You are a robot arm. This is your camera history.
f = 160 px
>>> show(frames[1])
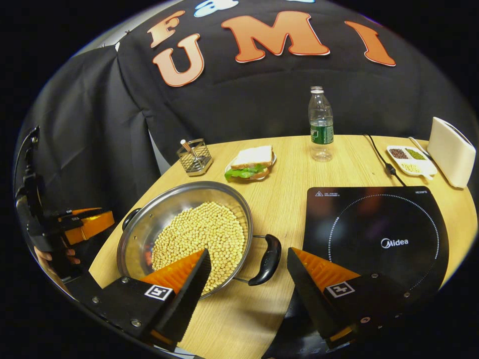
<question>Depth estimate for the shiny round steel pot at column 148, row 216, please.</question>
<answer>0.273 m</answer>
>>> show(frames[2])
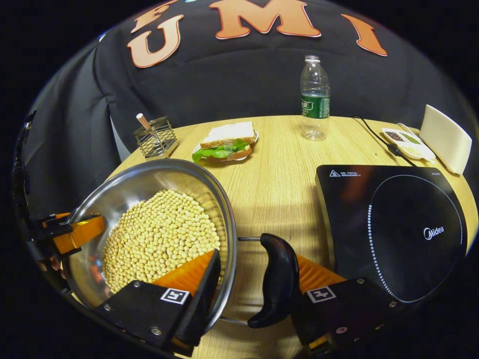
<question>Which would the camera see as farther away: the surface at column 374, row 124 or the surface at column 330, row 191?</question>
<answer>the surface at column 374, row 124</answer>
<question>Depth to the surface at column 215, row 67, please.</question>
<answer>0.418 m</answer>
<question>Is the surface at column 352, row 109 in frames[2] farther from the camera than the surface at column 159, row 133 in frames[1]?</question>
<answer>no</answer>
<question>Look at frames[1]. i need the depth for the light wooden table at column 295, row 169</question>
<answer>0.371 m</answer>
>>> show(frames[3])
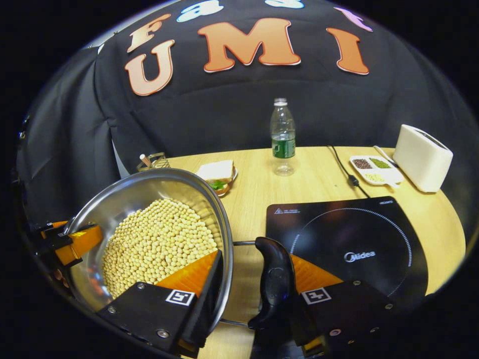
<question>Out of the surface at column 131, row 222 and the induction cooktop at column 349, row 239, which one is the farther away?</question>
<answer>the surface at column 131, row 222</answer>
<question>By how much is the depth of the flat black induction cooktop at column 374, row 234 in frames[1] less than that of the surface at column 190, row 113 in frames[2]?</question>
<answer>0.437 m</answer>
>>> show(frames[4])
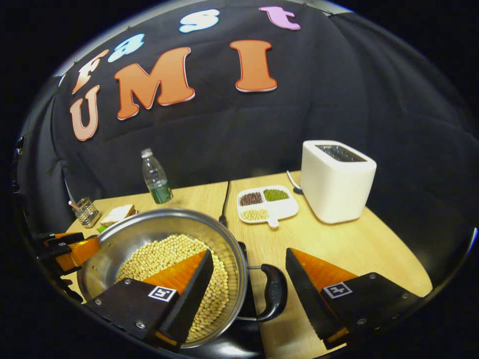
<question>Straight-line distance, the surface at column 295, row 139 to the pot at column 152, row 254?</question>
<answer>0.634 m</answer>
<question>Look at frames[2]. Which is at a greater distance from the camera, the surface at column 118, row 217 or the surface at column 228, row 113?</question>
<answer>the surface at column 228, row 113</answer>
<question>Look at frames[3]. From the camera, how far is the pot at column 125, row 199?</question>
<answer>0.212 m</answer>
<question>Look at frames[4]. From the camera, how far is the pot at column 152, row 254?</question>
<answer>0.221 m</answer>
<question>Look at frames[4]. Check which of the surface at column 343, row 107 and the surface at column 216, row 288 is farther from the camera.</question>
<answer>the surface at column 343, row 107</answer>
